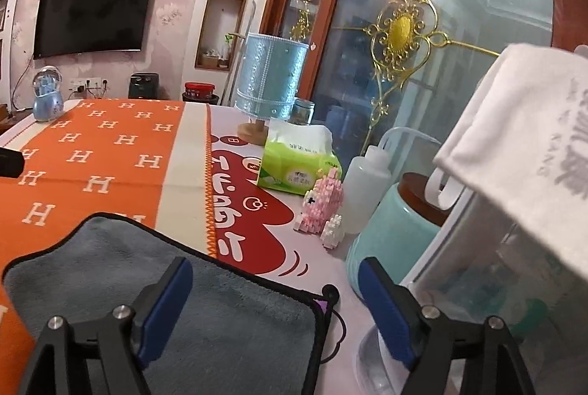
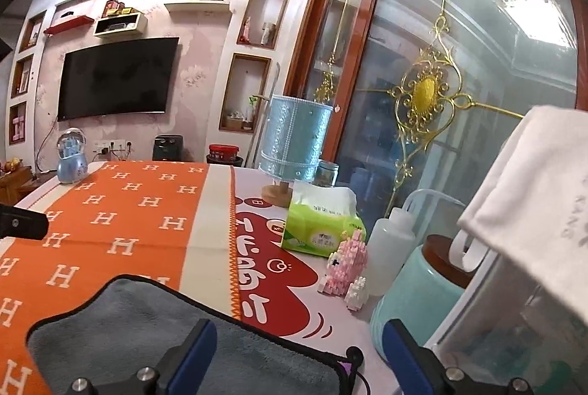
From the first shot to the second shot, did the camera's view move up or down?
up
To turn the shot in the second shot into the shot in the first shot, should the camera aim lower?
yes
